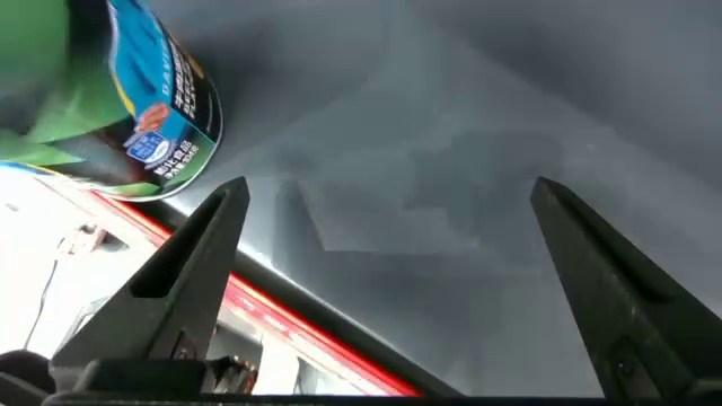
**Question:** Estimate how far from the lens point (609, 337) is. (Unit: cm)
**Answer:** 8.5 centimeters

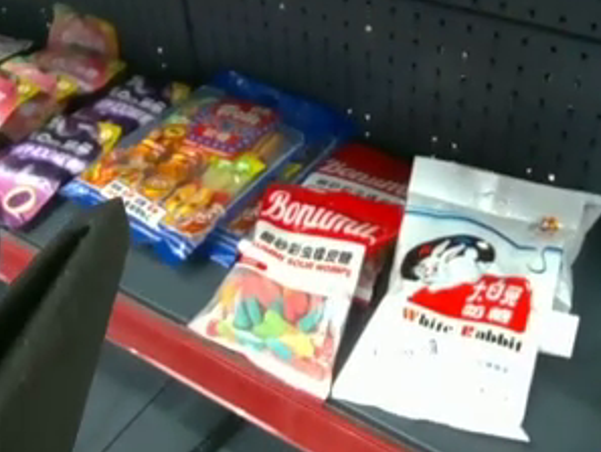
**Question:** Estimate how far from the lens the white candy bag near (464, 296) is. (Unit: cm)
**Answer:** 49.4 centimeters

